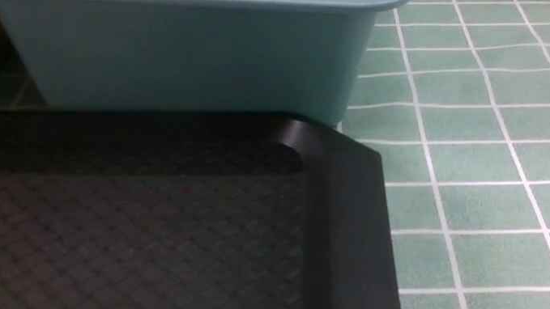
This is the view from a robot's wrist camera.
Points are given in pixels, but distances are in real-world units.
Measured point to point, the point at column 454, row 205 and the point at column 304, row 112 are 10.5 cm apart.
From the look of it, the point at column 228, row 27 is 37.4 cm from the camera.
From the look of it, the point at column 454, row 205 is 36.1 cm from the camera.
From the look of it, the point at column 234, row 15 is 36.6 cm from the camera.
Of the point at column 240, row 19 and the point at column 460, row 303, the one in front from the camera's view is the point at column 460, row 303.
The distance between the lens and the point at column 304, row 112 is 41.9 cm.
